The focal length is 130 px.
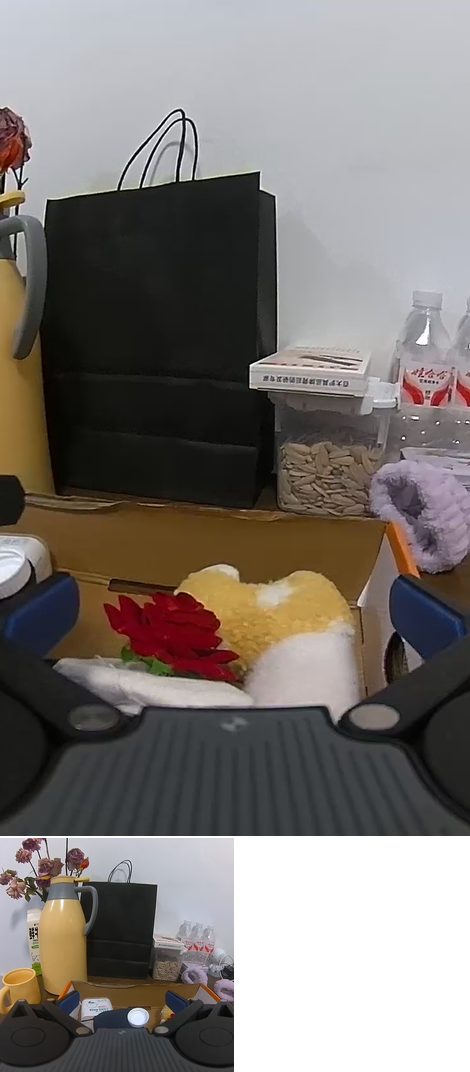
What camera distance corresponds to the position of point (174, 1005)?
0.11 m

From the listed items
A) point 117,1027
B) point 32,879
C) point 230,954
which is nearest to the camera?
point 117,1027

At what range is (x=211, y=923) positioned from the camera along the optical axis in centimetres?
50.3

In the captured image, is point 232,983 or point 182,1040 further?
point 232,983

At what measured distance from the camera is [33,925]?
0.37 meters

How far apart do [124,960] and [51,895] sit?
30.6 cm

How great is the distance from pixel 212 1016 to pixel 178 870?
590 millimetres

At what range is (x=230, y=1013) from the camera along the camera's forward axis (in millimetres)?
60

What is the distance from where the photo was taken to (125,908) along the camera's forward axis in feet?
1.36

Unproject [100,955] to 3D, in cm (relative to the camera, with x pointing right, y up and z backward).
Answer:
(-5.6, -0.1, -45.8)

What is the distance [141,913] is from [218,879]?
0.47m

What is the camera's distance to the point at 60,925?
0.953ft

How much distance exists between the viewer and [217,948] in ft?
1.65

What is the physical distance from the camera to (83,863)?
0.27m

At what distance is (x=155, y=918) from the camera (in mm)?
520

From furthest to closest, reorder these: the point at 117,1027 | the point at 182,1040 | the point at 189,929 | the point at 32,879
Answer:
the point at 189,929
the point at 32,879
the point at 117,1027
the point at 182,1040

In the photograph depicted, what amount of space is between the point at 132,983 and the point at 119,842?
22.68 inches

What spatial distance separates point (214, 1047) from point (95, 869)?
59.7 centimetres

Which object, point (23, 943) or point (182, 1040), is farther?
point (23, 943)

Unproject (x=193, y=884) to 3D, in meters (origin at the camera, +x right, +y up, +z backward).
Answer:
(0.332, 0.311, -0.459)

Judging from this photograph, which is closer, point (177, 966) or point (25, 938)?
point (177, 966)

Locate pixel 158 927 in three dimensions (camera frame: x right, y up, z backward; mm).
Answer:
(173, 116, -530)

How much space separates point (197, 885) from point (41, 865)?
59.9cm
